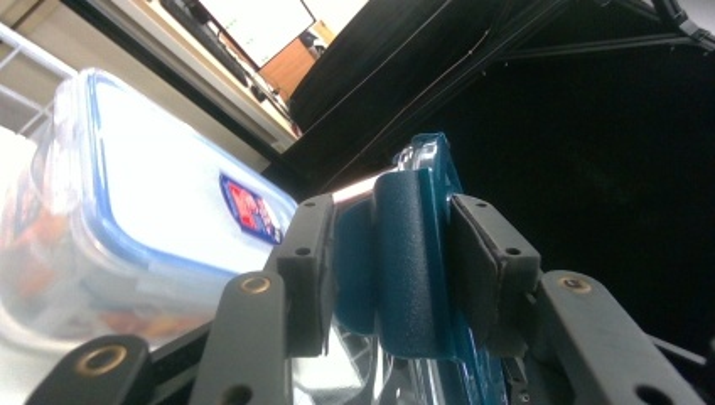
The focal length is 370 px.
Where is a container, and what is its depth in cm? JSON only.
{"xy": [142, 216], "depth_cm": 14.2}
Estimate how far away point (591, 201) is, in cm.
113.2
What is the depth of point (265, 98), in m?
1.67
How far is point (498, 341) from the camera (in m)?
0.08
